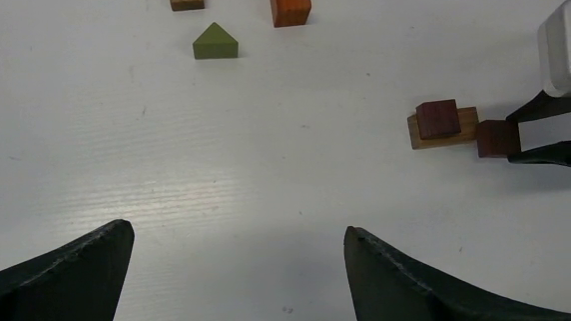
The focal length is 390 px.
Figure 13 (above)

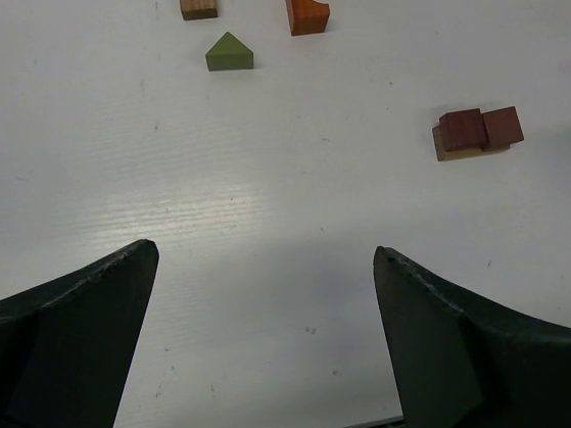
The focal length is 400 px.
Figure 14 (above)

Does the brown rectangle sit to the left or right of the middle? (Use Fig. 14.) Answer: Left
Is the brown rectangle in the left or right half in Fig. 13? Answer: Right
